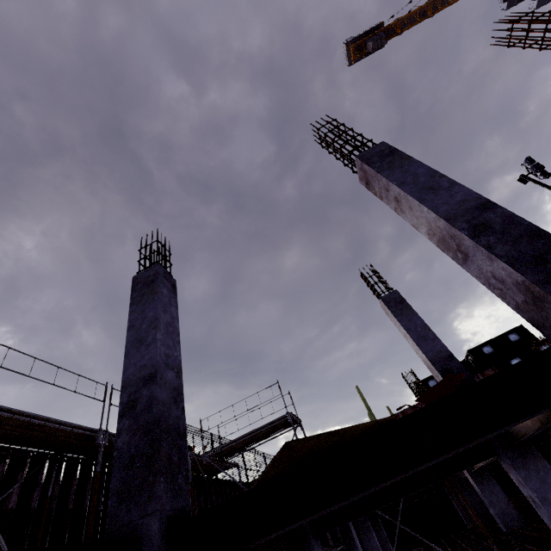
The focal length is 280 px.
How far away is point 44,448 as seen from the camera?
23.9 feet

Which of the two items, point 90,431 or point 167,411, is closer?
point 167,411

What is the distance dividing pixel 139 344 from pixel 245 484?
54.0 feet

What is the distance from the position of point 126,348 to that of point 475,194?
5.58 meters

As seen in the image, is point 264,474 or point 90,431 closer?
point 264,474

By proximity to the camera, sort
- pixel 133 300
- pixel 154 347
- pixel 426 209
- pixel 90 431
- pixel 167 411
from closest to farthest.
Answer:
pixel 167 411 < pixel 426 209 < pixel 154 347 < pixel 133 300 < pixel 90 431

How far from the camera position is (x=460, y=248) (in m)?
3.61

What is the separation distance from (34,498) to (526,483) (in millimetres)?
10988

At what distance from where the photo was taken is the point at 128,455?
324 cm

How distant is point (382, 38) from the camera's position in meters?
42.6

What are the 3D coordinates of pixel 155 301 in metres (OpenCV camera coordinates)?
(-2.10, 0.46, 4.82)

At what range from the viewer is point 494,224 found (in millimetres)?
3320

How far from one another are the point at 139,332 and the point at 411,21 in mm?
62708

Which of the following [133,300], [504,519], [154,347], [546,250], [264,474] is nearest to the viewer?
[264,474]

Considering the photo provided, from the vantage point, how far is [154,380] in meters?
3.77

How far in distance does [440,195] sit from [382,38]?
5441 cm

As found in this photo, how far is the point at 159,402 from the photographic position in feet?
11.8

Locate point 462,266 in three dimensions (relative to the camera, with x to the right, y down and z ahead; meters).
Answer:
(2.55, -0.12, 3.75)

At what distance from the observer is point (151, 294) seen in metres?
4.98

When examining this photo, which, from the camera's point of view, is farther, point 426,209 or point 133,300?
point 133,300

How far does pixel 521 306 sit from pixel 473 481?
9625 mm

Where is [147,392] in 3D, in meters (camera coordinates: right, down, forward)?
(-1.72, 1.57, 3.70)

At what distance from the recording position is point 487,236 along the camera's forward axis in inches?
128
